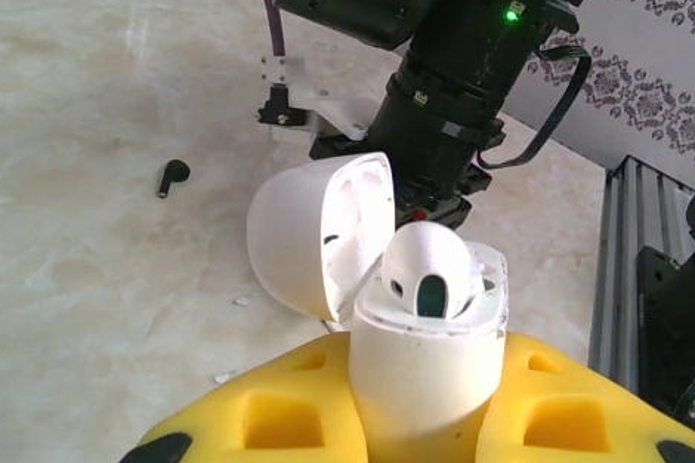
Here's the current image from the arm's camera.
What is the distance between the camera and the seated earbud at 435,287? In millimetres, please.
Roughly 72mm.
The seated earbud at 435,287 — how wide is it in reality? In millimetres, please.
13mm, roughly.
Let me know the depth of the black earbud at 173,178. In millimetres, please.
Estimated at 386mm.
